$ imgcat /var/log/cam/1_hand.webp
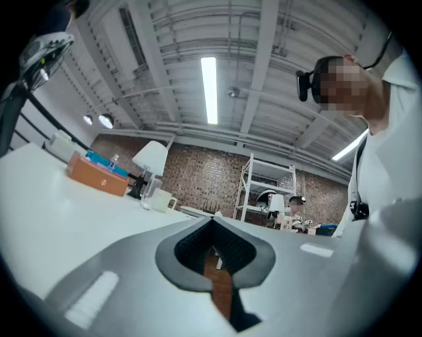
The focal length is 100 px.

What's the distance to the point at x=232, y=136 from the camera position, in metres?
2.51 m

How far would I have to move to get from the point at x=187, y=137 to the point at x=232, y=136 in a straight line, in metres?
1.37 m

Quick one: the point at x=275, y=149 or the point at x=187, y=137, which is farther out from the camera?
the point at x=187, y=137

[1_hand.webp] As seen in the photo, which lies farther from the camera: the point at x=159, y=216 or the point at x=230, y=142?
the point at x=230, y=142

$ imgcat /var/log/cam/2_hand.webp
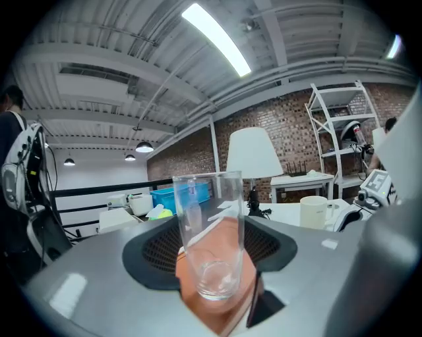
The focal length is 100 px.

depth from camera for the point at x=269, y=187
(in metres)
1.83 m

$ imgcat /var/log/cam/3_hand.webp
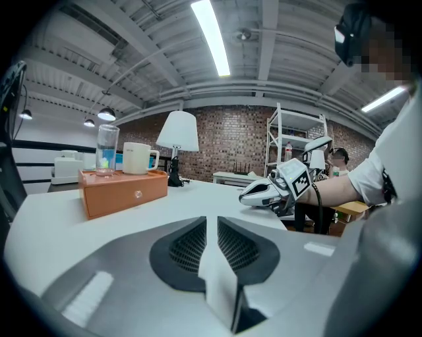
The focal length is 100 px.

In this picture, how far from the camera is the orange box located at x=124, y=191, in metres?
0.18 m

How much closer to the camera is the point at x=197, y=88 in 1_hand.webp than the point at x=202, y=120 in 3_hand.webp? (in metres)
0.49 m

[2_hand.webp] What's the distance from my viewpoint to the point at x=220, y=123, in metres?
2.46 m

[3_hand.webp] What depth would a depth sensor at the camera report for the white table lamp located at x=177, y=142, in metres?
0.40 m

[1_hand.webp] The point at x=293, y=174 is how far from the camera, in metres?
1.66 m

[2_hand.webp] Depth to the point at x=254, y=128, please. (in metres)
0.31 m

